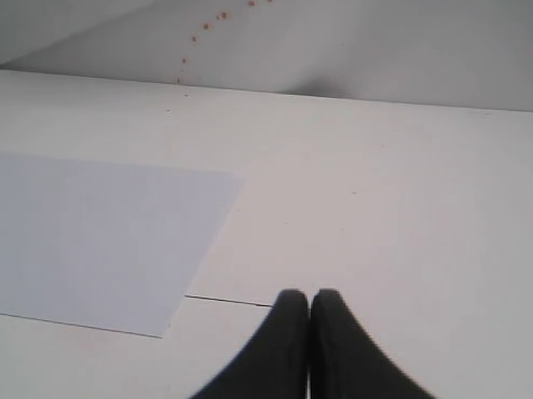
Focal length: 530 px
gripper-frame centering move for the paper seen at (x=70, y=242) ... 18 cm to the left and 10 cm down
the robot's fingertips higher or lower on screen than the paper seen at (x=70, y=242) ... lower
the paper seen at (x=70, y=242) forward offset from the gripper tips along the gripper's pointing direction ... 29 cm
